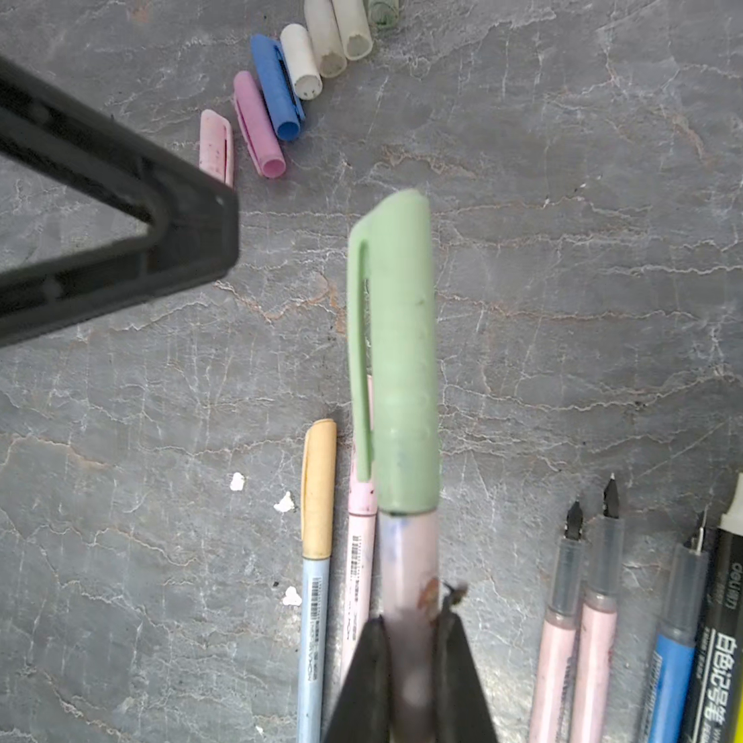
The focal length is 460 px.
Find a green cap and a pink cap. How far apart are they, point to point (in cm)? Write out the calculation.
Green cap: at (390, 244), depth ≈ 8.8 cm
Pink cap: at (248, 102), depth ≈ 24.4 cm
Offset in the image plane ≈ 14.3 cm
Depth offset = 24.4 − 8.8 = 15.6 cm
Total distance = √(offset in the image plane² + depth offset²) = √(14.3² + 15.6²) = 21.2 cm
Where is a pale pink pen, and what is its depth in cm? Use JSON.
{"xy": [605, 549], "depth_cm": 17.1}
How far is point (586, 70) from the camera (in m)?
0.201
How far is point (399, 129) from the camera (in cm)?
22.6
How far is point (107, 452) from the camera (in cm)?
26.1
